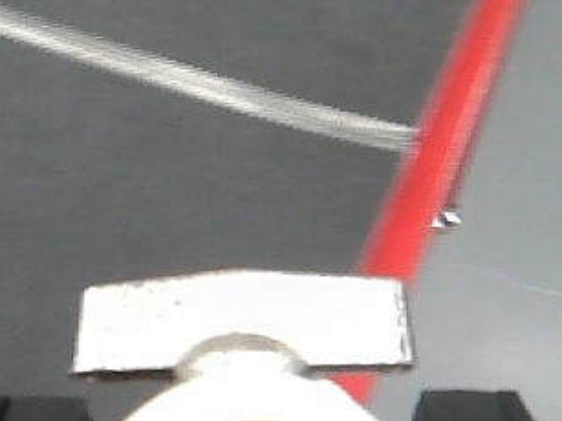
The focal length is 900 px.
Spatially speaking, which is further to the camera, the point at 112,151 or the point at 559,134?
the point at 559,134

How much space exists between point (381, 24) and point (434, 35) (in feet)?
0.147

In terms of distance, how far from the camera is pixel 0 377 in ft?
1.744

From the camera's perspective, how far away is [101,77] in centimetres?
70.5

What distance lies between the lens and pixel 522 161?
1980 millimetres

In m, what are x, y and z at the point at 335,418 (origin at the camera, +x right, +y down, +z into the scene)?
(0.006, 0.023, 0.101)

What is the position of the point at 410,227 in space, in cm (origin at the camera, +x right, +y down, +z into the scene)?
(9.0, 1.2, 63.6)

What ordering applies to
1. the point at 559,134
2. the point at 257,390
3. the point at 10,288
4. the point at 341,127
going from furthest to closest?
the point at 559,134, the point at 341,127, the point at 10,288, the point at 257,390

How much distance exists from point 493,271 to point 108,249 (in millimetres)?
1295

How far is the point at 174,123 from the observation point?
68.1 cm

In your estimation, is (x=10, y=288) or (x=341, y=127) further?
(x=341, y=127)

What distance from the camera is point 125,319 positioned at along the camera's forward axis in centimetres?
15.6

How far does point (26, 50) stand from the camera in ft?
2.359

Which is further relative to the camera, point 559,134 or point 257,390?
point 559,134

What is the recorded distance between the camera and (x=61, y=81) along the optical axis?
0.699 meters

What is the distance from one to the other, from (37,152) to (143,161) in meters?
0.077

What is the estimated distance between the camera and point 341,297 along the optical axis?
0.157 m

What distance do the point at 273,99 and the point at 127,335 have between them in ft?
1.837

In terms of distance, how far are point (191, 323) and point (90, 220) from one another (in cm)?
47.4

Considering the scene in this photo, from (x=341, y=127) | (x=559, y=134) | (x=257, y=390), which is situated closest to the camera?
(x=257, y=390)

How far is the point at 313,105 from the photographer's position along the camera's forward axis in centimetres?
70.2

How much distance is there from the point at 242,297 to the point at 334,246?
464 mm

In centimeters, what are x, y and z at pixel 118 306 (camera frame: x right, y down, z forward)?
(-2.8, 1.7, 15.7)
